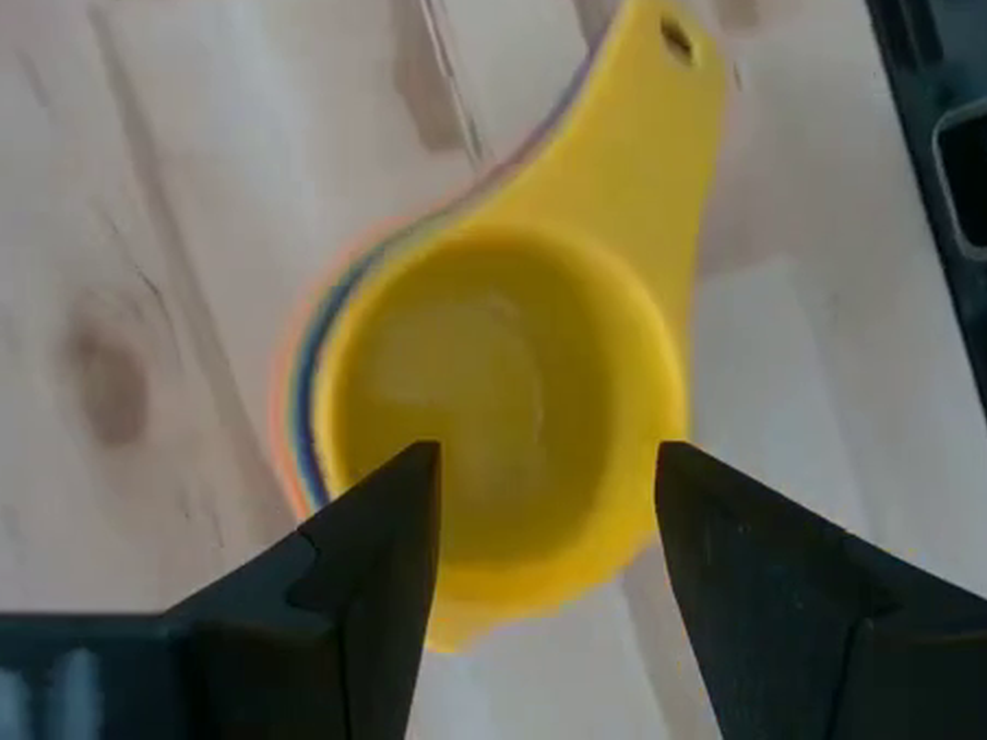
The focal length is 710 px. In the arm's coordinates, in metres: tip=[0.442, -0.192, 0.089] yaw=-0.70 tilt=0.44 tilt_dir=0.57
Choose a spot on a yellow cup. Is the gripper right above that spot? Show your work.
Yellow cup: pixel (490, 400)
Spot straight below the gripper: (518, 457)
Offset right in the image ≈ -0.006 m
Offset up in the image ≈ 0.012 m
Image right, in the arm's axes = (cos(yaw), sin(yaw)) = (cos(-0.70), sin(-0.70)) = (0.765, -0.644)
Image up, in the arm's axes = (-sin(yaw), cos(yaw)) = (0.644, 0.765)
Move = offset right * image right + offset up * image up = -0.006 * (0.765, -0.644) + 0.012 * (0.644, 0.765) = (0.003, 0.013) m
Goal = tip + move = (0.442, -0.192) + (0.003, 0.013) = (0.445, -0.179) m
Distance to move = sqrt(0.003^2 + 0.013^2) = 0.013 m
Lined up (within 0.02 m)? 0.013 < 0.02, so yes
